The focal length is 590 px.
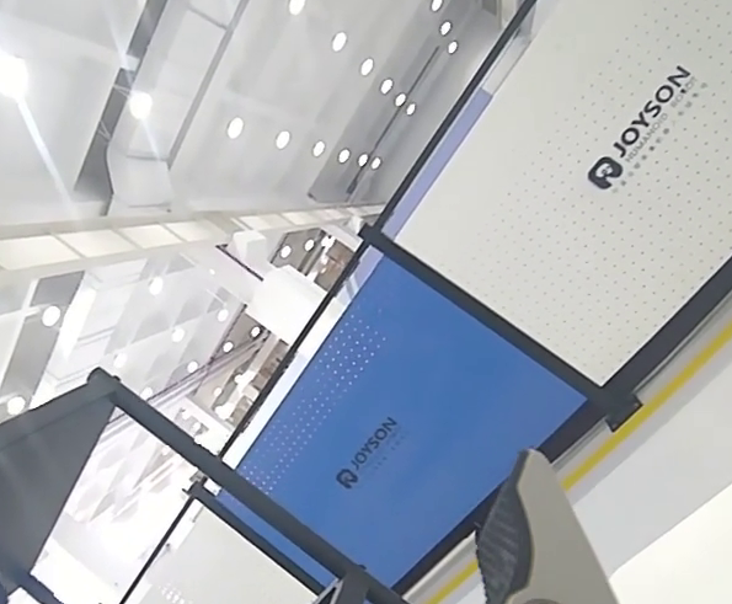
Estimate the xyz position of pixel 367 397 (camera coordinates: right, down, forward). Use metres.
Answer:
(0.014, 0.395, 2.505)

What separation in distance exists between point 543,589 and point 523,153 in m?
2.306

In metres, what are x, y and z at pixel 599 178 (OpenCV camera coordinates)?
(0.743, -0.384, 2.253)

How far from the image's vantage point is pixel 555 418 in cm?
239.7

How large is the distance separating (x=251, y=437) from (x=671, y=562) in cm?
233.2

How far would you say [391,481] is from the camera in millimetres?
2538

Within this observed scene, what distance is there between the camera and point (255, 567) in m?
2.672

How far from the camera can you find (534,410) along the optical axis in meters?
2.404

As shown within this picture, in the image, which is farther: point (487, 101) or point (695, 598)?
point (487, 101)

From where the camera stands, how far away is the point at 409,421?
2.487 m

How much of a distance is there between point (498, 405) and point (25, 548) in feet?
6.672

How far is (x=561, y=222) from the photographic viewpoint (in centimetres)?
229.2

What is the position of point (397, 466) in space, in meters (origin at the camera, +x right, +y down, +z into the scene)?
(0.149, 0.693, 2.525)

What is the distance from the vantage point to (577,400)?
2.375 metres

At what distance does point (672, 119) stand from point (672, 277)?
493 millimetres

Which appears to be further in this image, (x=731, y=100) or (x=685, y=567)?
(x=731, y=100)

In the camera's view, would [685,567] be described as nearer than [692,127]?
Yes

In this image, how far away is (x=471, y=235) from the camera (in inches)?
92.63

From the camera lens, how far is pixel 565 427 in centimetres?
239.4

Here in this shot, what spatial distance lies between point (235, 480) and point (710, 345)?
203.3 centimetres

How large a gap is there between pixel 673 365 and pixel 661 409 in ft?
0.741
